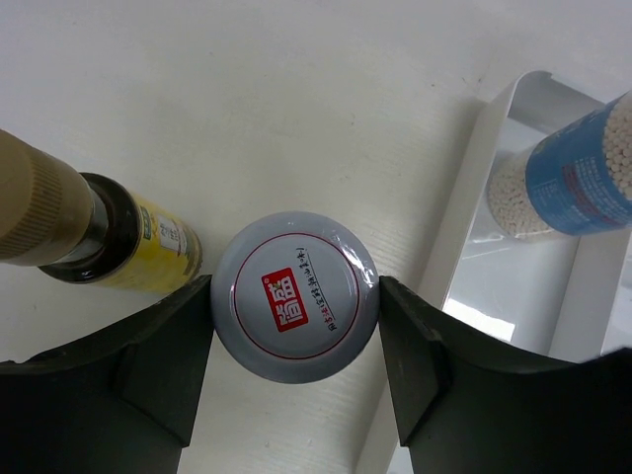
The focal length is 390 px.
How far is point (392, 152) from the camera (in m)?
0.247
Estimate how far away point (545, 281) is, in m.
0.244
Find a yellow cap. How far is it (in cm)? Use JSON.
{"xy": [44, 195], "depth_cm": 8.3}
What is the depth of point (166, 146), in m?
0.234
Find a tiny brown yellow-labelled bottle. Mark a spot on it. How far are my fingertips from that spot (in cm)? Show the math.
Where the fingertips would meet: at (296, 285), depth ≈ 14.9 cm
Tiny brown yellow-labelled bottle: at (73, 224), depth ≈ 9.4 cm
Forward = object depth - fingertip depth = 9.4 - 14.9 = -5.5 cm
Right of the fingertips ≈ -5.3 cm
Down from the fingertips ≈ -2.1 cm
Straight-line distance = √(forward² + right² + down²) = √((-5.5)² + (-5.3)² + (-2.1)²) = 7.9 cm
